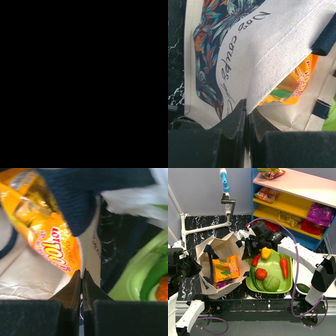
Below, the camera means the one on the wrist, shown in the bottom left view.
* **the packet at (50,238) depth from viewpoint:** 18.1 cm
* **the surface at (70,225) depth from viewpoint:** 11.2 cm
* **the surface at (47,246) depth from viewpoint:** 18.9 cm
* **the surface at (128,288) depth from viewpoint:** 33.0 cm
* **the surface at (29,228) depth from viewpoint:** 18.7 cm
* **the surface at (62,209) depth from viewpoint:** 10.5 cm
